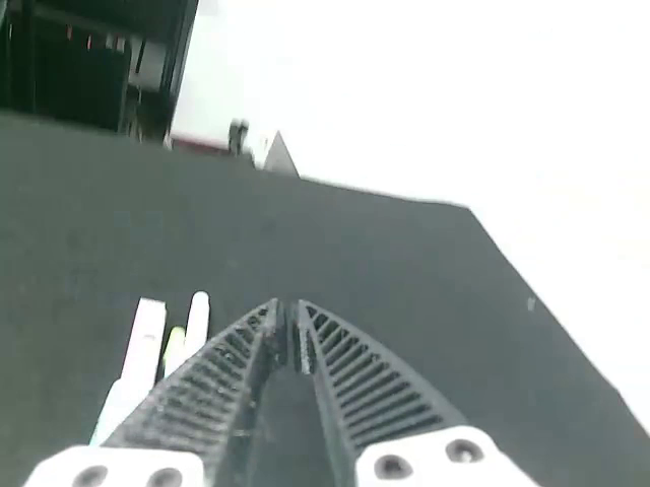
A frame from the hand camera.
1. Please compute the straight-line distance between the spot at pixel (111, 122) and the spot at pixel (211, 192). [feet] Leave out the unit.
4.7
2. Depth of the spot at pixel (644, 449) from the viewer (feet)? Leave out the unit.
1.3
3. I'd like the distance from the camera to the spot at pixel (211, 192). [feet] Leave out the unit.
1.4
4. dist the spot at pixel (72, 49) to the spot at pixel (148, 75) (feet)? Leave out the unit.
0.9
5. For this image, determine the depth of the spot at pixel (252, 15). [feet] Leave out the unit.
5.1
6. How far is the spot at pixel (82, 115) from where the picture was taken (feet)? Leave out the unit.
5.2
